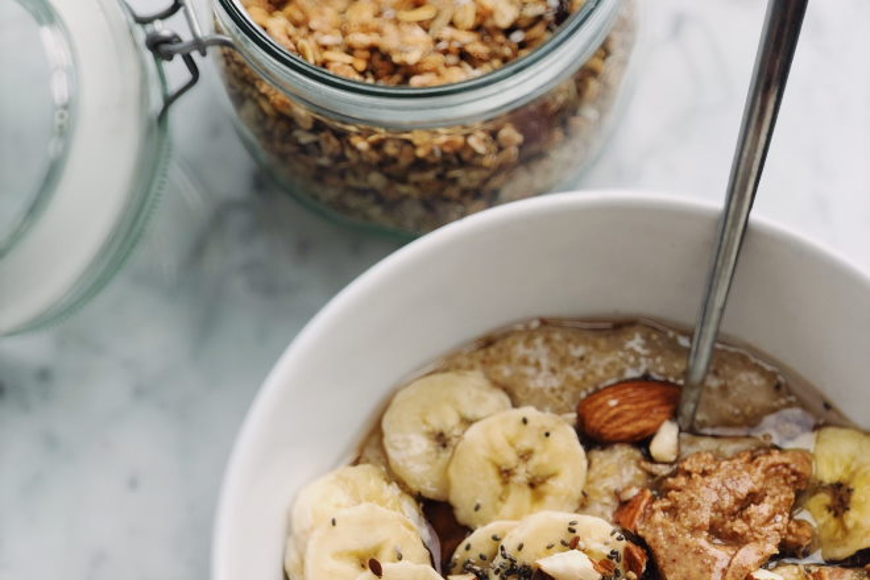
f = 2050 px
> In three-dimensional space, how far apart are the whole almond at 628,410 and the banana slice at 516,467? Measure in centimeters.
about 2.7 cm
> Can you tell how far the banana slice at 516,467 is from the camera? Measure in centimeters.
about 44.0 cm
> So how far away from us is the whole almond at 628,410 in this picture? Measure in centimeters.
about 44.2 cm
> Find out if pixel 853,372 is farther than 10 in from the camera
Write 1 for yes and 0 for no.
1
